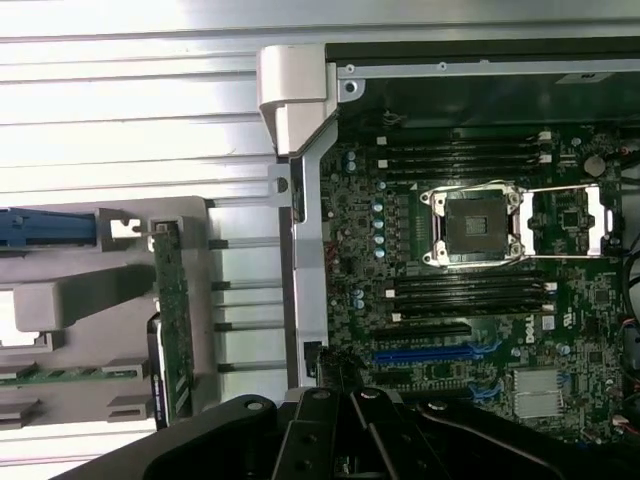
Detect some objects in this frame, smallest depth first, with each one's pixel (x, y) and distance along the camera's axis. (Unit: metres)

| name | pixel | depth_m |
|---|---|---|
| blue plastic part | [19, 228] | 0.245 |
| blue plastic part | [478, 395] | 0.360 |
| blue plastic part | [465, 351] | 0.360 |
| green motherboard | [483, 266] | 0.364 |

